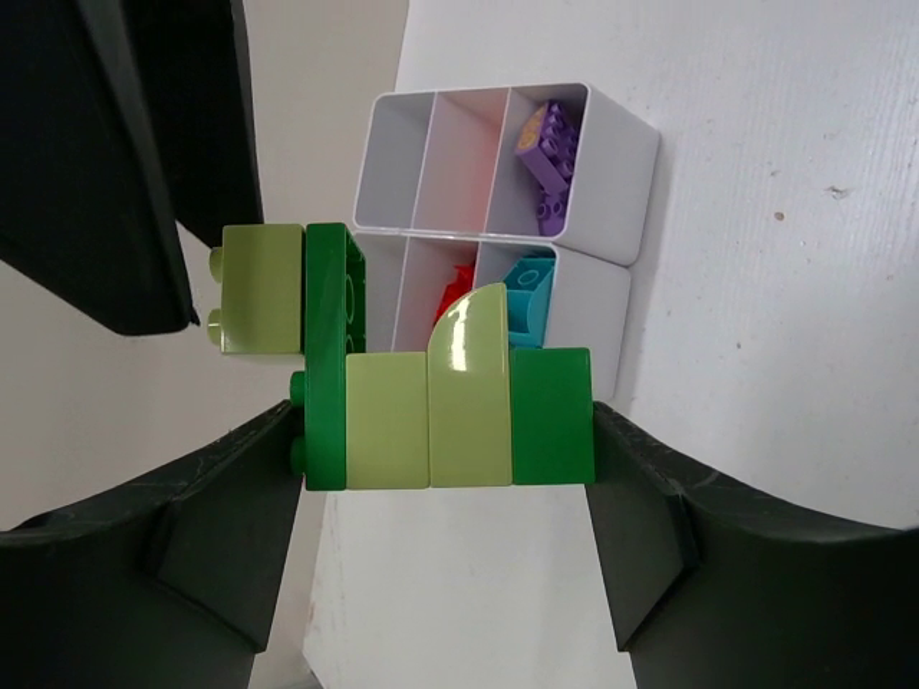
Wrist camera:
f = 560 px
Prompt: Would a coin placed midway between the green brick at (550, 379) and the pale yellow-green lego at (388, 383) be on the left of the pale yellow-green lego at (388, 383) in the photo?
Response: no

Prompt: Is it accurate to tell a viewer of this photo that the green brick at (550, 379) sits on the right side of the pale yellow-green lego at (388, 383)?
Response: yes

